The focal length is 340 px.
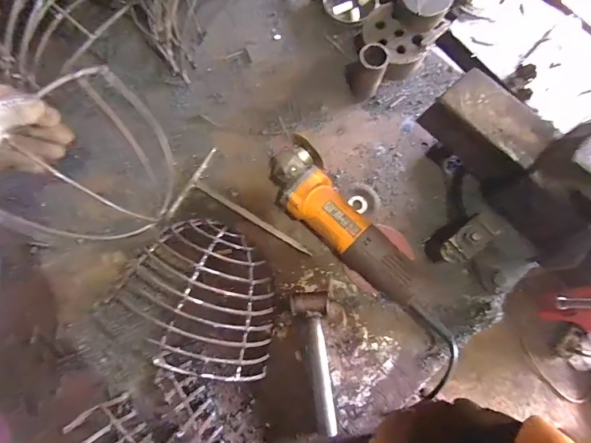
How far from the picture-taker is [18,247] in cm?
49.1

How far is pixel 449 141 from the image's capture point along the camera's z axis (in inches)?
18.39

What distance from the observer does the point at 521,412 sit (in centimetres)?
121.8

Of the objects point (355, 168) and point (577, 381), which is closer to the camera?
point (355, 168)

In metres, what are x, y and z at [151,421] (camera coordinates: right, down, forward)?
(-0.193, 0.268, 0.448)

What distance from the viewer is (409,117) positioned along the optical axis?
0.559m

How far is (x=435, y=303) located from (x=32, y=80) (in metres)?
0.642

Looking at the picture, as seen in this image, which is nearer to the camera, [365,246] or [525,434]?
[525,434]

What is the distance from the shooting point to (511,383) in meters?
1.268

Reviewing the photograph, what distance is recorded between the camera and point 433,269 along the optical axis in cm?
50.7

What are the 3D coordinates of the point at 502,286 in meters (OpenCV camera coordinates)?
(0.282, 0.090, 0.483)

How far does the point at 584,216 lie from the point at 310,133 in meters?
0.358

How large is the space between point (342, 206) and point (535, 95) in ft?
3.290

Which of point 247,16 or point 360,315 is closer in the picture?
point 360,315

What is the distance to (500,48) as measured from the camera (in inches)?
43.55

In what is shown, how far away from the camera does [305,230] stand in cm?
51.4

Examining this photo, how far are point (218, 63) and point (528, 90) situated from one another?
101.1 cm

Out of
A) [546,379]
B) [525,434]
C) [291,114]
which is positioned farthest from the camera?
[546,379]

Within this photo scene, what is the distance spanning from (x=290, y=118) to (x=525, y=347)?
129.6 centimetres

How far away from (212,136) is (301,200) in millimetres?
191

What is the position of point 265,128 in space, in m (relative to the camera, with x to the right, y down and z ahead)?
(-0.049, -0.150, 0.548)

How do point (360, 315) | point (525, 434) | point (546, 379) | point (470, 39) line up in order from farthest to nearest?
point (546, 379), point (470, 39), point (360, 315), point (525, 434)

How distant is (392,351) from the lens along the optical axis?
478 millimetres
